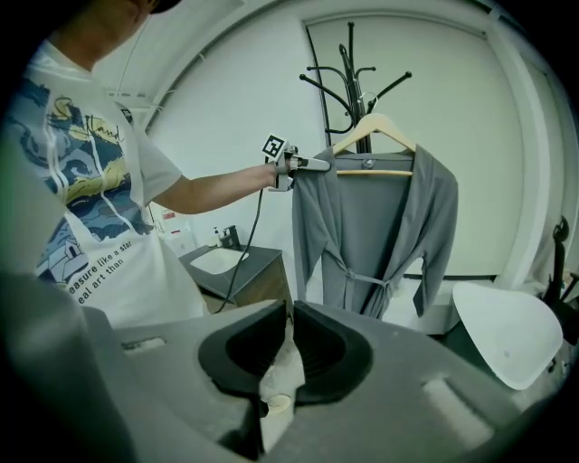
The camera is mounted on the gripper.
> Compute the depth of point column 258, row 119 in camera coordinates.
About 78.3 centimetres.
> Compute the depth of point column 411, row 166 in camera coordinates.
About 27.3 centimetres.
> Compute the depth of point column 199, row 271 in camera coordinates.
About 67.3 centimetres.
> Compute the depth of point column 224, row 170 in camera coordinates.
About 99.6 centimetres.
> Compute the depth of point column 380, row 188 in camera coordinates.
About 33.7 centimetres.
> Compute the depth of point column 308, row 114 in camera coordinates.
About 66.9 centimetres.
